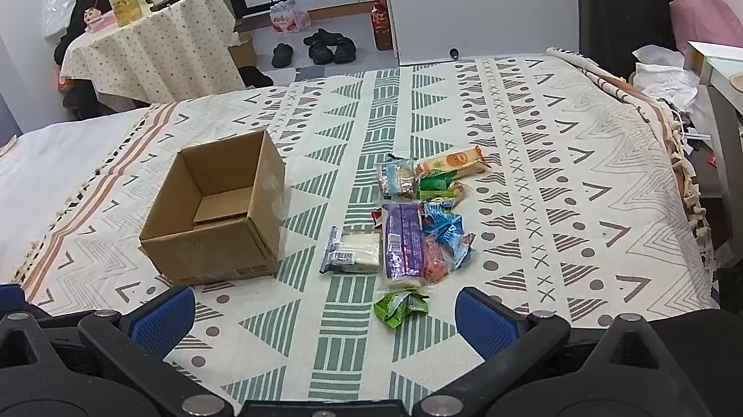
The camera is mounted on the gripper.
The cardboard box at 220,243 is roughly 18.3 centimeters across.
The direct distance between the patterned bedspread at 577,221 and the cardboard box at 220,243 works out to 43.7 centimeters.
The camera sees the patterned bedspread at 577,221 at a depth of 43.5 centimeters.
